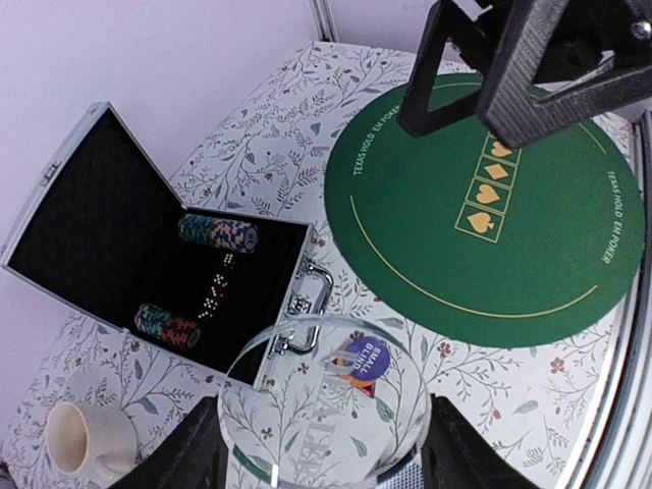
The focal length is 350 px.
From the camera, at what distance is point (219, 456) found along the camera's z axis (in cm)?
8.7

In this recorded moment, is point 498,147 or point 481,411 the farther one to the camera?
point 498,147

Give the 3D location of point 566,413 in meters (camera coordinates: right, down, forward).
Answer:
(0.254, 0.180, 0.270)

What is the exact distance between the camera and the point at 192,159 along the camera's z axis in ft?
1.94

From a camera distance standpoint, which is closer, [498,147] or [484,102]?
[484,102]

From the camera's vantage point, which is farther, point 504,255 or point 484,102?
point 504,255

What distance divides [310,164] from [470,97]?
0.37 m

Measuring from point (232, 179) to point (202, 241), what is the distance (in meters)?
0.14

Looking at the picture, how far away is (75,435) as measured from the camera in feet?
1.02

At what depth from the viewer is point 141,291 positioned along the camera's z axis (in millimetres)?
417

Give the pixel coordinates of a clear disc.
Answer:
(296, 409)

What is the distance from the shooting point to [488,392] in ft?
1.00

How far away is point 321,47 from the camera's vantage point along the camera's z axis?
70.1cm

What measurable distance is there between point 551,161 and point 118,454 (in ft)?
2.27

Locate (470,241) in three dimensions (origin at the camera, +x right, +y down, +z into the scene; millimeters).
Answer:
(177, 2, 393)

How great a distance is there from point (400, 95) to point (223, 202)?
13.62 inches

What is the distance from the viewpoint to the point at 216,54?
0.55m

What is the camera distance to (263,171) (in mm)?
530
